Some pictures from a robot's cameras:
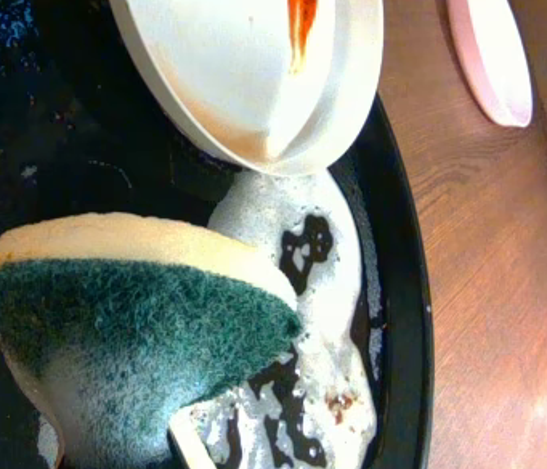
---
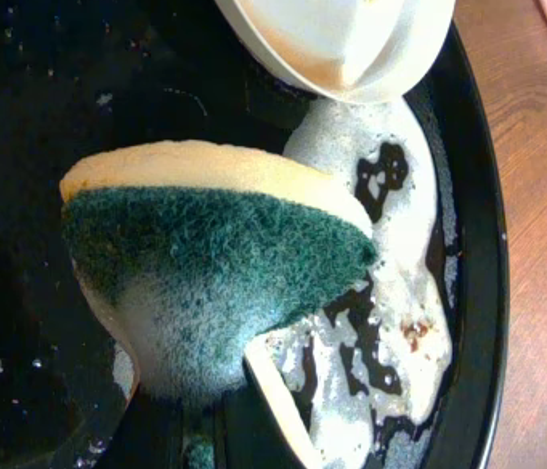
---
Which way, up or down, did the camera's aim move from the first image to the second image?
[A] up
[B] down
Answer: B
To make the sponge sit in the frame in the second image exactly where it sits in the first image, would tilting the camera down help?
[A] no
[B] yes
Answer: A
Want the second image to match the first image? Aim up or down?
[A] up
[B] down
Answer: A
